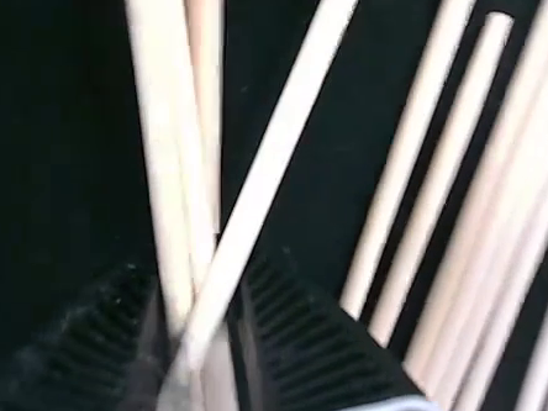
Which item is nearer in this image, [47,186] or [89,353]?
[89,353]

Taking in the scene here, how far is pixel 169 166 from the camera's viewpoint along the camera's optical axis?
11.4 centimetres

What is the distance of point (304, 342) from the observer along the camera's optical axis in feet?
0.325

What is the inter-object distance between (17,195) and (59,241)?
0.015 m

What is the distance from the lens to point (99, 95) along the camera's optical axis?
124 mm

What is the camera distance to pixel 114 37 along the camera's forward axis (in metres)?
0.120

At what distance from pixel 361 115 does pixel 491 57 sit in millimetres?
33

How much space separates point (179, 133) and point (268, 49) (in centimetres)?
3.0

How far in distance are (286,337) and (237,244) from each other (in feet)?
0.089

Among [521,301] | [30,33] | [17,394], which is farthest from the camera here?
[521,301]

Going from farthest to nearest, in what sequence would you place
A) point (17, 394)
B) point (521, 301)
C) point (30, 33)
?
point (521, 301)
point (30, 33)
point (17, 394)

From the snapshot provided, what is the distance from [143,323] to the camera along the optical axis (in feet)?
0.333

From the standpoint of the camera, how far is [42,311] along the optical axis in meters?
0.140

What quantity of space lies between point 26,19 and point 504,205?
121 mm

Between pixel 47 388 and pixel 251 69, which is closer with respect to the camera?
pixel 47 388

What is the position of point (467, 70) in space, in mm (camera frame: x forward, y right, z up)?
(134, 46, 32)

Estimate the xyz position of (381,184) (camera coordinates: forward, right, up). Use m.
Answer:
(0.140, 0.027, 0.005)

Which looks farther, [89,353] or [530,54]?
[530,54]

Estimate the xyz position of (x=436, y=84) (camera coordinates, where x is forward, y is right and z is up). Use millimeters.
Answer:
(132, 38, 28)

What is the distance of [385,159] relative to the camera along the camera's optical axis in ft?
0.453

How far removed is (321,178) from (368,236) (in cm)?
1.9

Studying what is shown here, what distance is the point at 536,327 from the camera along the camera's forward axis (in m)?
0.161

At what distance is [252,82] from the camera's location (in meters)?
0.127
